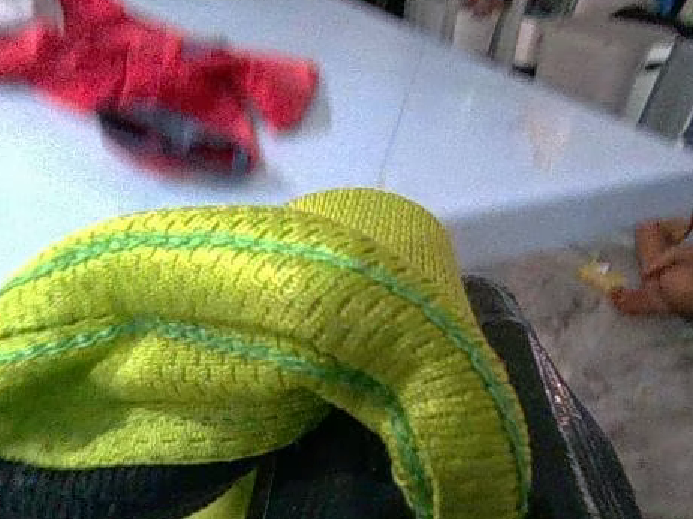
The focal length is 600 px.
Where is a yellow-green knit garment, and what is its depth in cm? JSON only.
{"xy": [174, 335], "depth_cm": 5.6}
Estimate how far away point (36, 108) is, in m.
0.42
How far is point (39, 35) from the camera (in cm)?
43.7
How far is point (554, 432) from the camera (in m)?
0.06
